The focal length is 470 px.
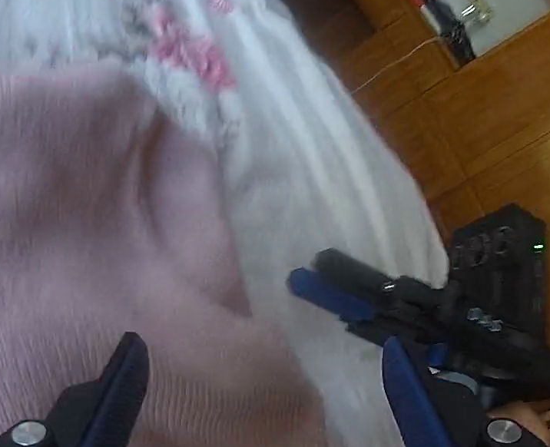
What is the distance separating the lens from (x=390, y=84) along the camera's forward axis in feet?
5.811

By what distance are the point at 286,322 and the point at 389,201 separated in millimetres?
357

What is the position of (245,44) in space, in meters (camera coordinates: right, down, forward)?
(-0.037, -0.229, 0.571)

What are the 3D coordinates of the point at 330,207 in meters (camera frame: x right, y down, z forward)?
(0.062, -0.017, 0.524)

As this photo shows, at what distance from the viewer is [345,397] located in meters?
0.389

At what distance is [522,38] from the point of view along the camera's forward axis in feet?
4.805

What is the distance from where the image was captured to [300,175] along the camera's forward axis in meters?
0.505

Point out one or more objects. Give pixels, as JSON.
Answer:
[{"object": "folded pink knit sweater", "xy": [20, 232]}]

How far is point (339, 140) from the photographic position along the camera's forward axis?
24.47 inches

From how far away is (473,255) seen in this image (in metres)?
0.310

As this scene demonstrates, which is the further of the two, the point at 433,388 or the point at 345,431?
the point at 345,431

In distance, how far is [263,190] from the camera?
42.8cm

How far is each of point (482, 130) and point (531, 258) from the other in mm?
1496

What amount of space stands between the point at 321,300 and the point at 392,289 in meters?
0.069

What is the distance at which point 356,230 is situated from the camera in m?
0.544

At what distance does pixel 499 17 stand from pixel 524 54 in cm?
73.6

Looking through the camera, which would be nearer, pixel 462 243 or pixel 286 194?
pixel 462 243

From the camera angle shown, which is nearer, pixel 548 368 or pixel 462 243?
pixel 548 368
